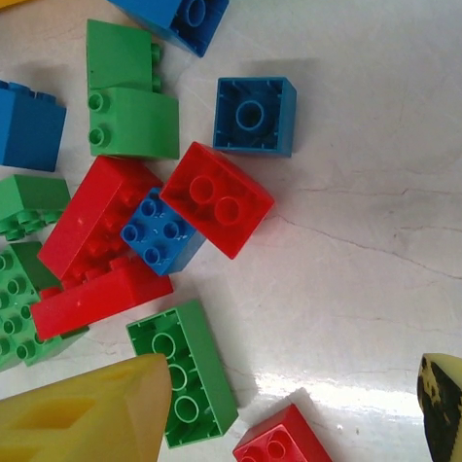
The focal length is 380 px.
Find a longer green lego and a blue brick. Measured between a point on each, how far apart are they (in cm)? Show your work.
Longer green lego: pixel (204, 410), depth ≈ 18.6 cm
Blue brick: pixel (22, 121), depth ≈ 20.0 cm
Difference across the image ≈ 17.7 cm
Depth difference = 20.0 - 18.6 = 1.4 cm
Distance = sqrt(difference across the image^2 + depth difference^2) = sqrt(17.7^2 + 1.4^2) = 17.8 cm
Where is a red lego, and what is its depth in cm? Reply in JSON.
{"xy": [206, 190], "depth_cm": 17.8}
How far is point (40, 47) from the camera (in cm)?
22.6
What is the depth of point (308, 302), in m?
0.185
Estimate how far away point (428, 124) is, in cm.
16.7
